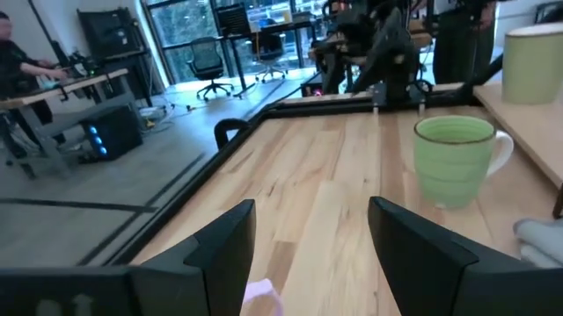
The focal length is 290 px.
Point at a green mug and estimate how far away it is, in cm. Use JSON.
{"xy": [453, 158], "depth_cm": 32.2}
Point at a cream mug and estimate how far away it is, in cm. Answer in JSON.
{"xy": [532, 48], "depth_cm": 46.2}
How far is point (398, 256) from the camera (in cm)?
8.3
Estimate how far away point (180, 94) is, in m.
5.194
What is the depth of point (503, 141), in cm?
35.4
